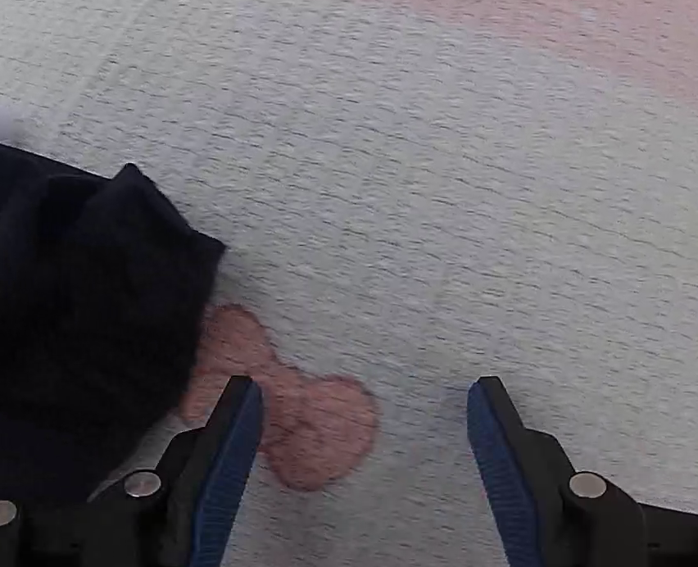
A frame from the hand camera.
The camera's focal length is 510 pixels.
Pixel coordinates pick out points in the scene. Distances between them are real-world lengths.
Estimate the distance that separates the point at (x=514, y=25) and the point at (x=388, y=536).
approx. 166 mm
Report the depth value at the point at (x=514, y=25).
approx. 152 mm
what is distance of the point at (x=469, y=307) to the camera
approx. 132 mm
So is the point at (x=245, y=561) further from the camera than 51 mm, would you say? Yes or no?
yes
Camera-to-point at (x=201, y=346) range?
approx. 136 mm
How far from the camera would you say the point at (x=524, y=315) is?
approx. 131 mm
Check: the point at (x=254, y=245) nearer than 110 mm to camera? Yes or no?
no
